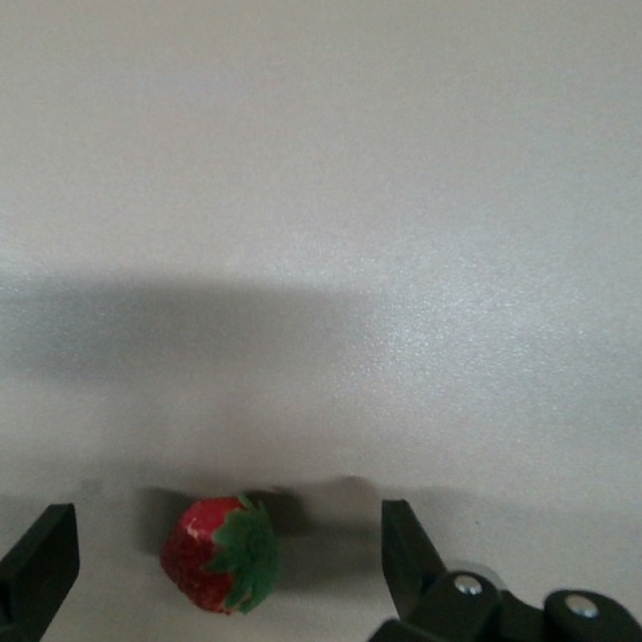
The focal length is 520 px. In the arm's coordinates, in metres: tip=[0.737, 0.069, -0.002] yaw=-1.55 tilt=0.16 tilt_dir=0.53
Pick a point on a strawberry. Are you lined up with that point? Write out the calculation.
Strawberry: at (224, 555)
Spot straight below the gripper: (230, 511)
Error right in the picture ≈ 0.001 m
Error up in the picture ≈ -0.006 m
Picture right, in the arm's axes = (cos(yaw), sin(yaw)) = (cos(-1.55), sin(-1.55)) = (0.021, -1.000)
Picture up, in the arm's axes = (-sin(yaw), cos(yaw)) = (1.000, 0.021)
Move = error right * picture right + error up * picture up = 0.001 * (0.021, -1.000) + (-0.006) * (1.000, 0.021) = (-0.006, -0.001) m
Target = tip + move = (0.737, 0.069) + (-0.006, -0.001) = (0.731, 0.068) m
Distance to move = sqrt((-0.006)^2 + (-0.001)^2) = 0.006 m
Lined up (within 0.02 m)? 0.006 < 0.02, so yes
